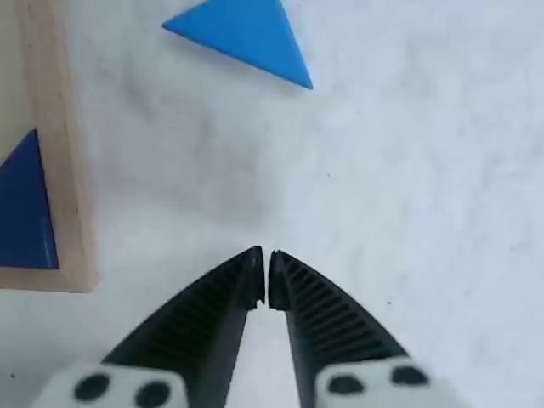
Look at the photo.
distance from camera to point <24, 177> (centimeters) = 12.4
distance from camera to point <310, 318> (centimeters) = 9.6
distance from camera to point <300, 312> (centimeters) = 9.8
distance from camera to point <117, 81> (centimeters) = 12.2
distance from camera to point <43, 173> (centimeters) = 12.4
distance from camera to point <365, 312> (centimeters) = 9.7
